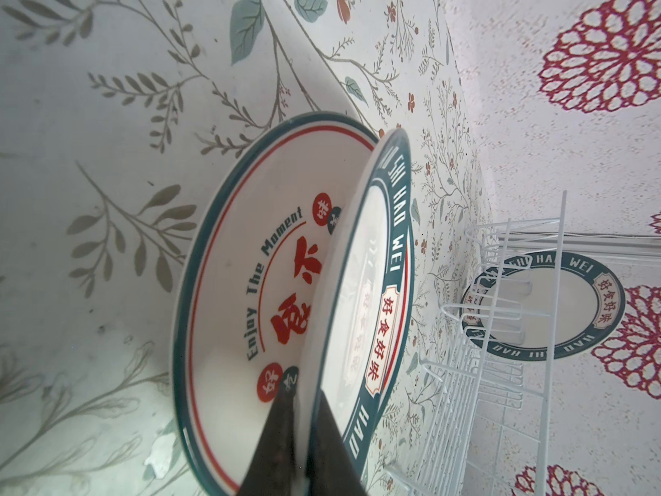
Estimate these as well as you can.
viewer distance to the red-character round plate at [243, 274]: 5 inches
the spot at [210, 22] range from camera: 4 inches
viewer distance to the spot at [253, 374]: 5 inches
distance from camera to the spot at [298, 387]: 3 inches
the spot at [568, 383] vs the spot at [132, 57] closest: The spot at [132, 57]
camera range to the spot at [154, 64]: 4 inches
sensor-to-spot at [391, 57] distance: 9 inches
d(the spot at [154, 64], the red-character round plate at [243, 274]): 3 inches
